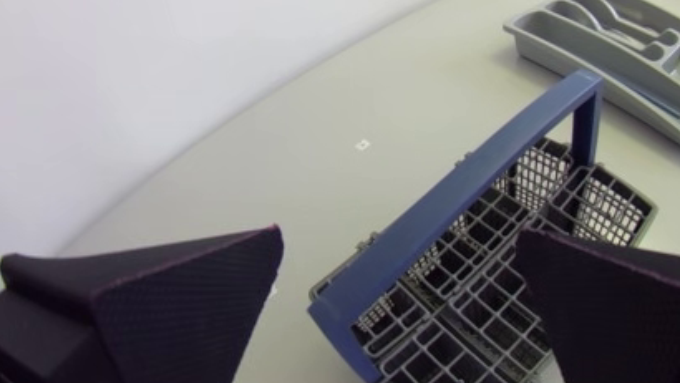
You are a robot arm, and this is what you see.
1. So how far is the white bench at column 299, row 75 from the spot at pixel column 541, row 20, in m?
0.467
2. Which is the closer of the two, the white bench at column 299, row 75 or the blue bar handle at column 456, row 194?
blue bar handle
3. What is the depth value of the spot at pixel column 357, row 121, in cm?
55.5
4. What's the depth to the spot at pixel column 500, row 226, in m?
0.249
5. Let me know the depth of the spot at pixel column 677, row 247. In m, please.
0.264
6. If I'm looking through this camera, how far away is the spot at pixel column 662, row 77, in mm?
349
